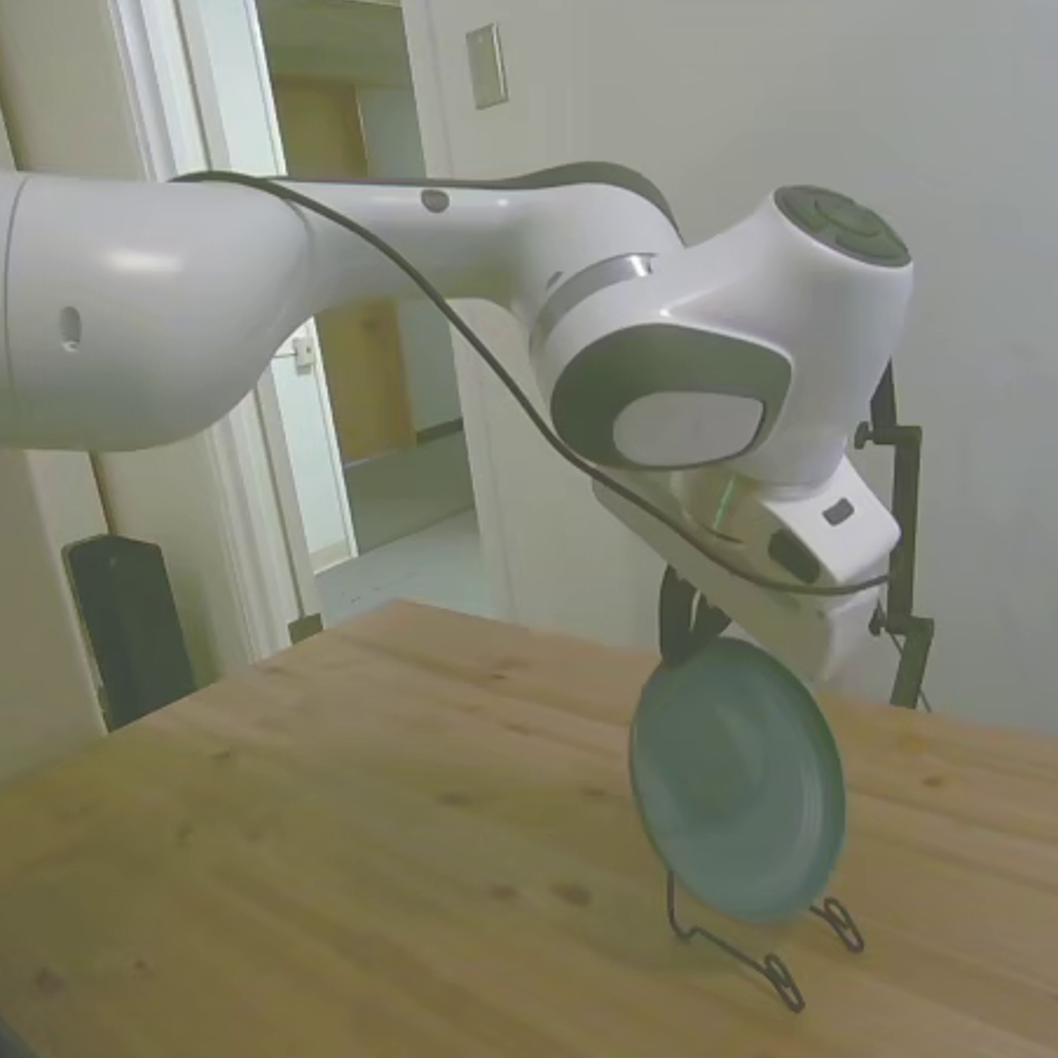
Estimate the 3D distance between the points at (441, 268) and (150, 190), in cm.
15.5
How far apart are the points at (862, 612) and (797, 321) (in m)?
0.181
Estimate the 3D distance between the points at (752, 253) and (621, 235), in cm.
6.6
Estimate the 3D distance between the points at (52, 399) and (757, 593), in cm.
38.0
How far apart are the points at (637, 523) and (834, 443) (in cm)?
16.0
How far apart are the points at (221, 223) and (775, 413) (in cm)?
25.2
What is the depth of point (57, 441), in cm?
35.2
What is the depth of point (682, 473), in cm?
51.1
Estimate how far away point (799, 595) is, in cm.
51.5
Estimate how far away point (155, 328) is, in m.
0.333
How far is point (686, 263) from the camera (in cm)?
40.8
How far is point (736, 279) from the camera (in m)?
0.399
